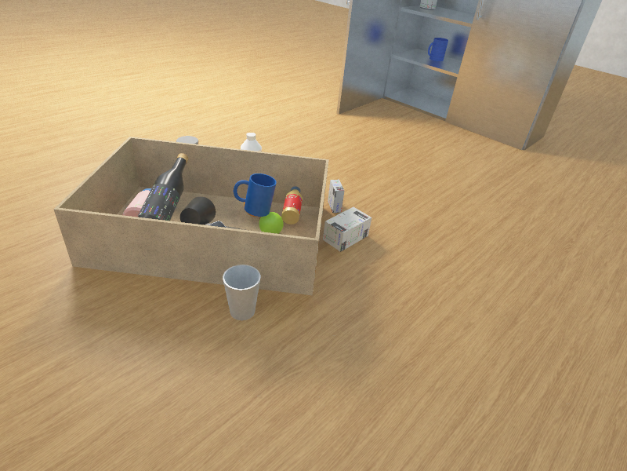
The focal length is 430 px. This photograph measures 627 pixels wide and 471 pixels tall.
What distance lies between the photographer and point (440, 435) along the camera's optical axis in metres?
0.798

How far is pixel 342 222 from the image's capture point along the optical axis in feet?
3.957

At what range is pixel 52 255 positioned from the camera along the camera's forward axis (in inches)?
43.25

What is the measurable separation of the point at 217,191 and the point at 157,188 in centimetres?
26.9

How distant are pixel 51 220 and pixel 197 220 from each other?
434 millimetres

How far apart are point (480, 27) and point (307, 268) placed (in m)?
1.412

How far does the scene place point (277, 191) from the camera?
4.441 ft

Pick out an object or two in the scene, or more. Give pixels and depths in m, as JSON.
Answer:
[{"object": "mug", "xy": [257, 194], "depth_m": 1.140}, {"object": "bottle", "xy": [165, 192], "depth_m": 1.119}, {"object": "box", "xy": [346, 228], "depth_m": 1.184}]

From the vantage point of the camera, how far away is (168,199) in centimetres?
111.5

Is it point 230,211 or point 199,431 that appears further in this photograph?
point 230,211

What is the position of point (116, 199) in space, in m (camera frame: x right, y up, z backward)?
(-0.566, 0.102, -1.242)

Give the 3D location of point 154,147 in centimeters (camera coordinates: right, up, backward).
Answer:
(-47.9, 26.5, -129.8)

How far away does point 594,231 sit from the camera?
1.404 meters

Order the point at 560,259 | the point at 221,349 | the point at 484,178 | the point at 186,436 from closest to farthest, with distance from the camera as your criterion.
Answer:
the point at 186,436, the point at 221,349, the point at 560,259, the point at 484,178

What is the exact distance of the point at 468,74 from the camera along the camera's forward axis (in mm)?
1905

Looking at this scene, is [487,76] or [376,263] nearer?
[376,263]

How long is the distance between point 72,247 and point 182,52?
1.992m

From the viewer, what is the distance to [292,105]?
6.824ft
